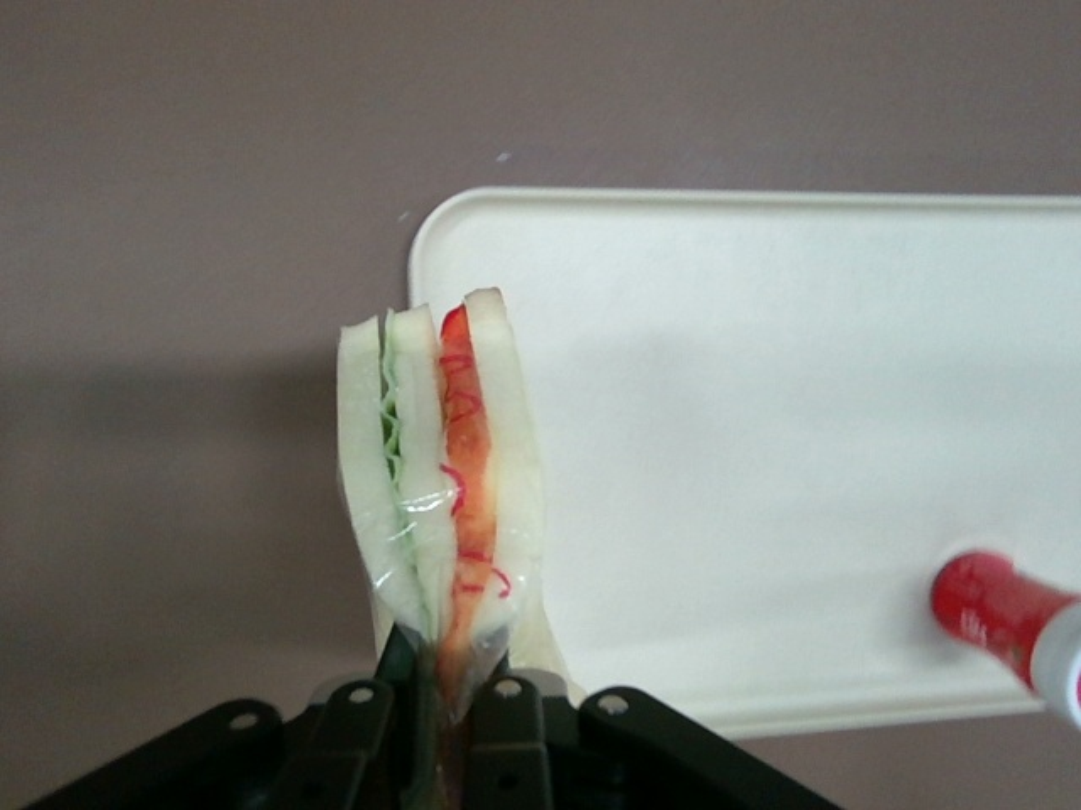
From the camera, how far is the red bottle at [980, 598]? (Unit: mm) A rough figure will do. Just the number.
321
